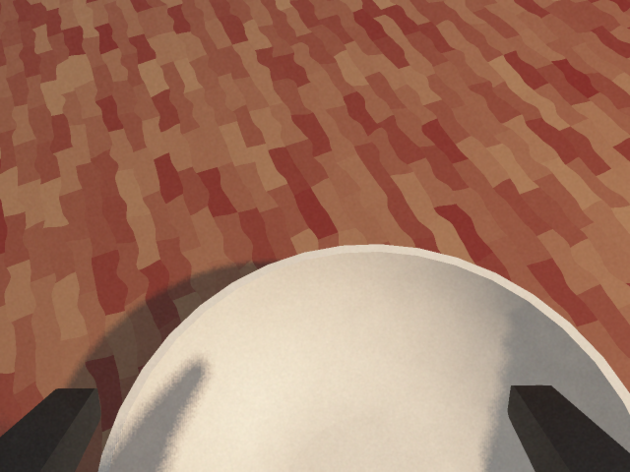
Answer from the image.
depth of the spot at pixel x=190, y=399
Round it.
approximately 18 cm
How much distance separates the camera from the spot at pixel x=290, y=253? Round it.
approximately 24 cm
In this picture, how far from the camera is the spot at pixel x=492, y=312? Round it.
approximately 18 cm
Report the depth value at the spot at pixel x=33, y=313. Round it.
approximately 23 cm
